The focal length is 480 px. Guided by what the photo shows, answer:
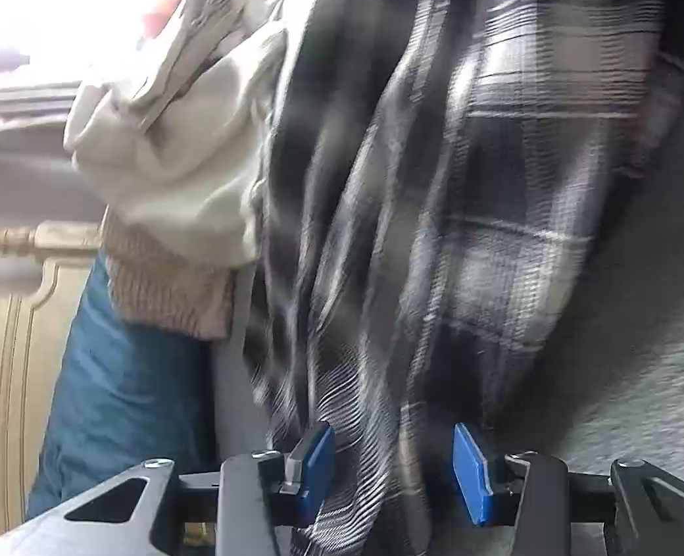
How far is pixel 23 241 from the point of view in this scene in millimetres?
1340

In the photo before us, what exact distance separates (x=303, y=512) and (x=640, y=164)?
11.7cm

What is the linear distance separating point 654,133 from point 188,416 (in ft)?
2.210

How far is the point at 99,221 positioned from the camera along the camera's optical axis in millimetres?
1565

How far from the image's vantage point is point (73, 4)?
182.9 cm

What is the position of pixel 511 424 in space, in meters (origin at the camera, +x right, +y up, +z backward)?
(0.056, -0.049, -0.152)

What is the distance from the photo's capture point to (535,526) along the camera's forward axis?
63mm

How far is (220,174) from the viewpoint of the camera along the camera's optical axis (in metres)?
0.530

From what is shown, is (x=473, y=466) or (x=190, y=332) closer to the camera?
(x=473, y=466)

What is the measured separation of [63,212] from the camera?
1550 millimetres

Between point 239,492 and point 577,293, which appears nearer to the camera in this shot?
point 239,492

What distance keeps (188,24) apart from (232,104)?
0.523ft

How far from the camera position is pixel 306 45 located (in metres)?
0.230

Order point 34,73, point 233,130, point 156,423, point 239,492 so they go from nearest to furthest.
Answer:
point 239,492, point 233,130, point 156,423, point 34,73

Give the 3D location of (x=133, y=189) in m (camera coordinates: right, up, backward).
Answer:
(-0.280, 0.121, -0.610)

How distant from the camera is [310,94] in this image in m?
0.239

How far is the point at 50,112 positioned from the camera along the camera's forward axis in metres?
1.398

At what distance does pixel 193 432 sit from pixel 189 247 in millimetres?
275

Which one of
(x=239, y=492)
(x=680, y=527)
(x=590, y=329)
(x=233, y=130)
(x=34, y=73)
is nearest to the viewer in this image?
(x=680, y=527)

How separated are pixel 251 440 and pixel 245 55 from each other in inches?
16.46

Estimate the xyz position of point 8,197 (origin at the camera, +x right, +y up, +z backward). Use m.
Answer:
(-1.204, 0.310, -1.452)

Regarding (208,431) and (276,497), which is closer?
(276,497)

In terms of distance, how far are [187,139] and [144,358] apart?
0.324 m
